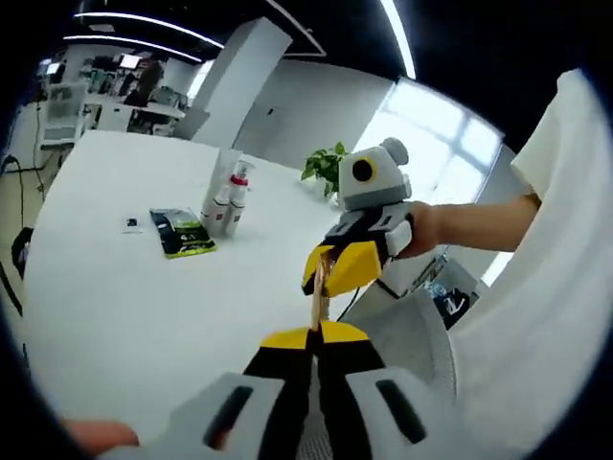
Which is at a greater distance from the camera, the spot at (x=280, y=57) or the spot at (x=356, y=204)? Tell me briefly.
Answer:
The spot at (x=280, y=57).
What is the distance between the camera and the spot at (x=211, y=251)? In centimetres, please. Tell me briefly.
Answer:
Maybe 37.1 cm.
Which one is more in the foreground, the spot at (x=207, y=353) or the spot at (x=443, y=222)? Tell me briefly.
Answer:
The nearer one is the spot at (x=207, y=353).
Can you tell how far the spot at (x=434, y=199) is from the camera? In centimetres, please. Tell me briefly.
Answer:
That's 215.3 cm.
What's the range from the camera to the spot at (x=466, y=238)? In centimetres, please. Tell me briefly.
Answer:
Roughly 23.9 cm.
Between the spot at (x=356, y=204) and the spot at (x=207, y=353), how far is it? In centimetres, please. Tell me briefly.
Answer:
About 26.6 cm, straight-line.
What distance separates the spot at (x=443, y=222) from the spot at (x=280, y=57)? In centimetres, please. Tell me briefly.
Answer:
Roughly 338.1 cm.
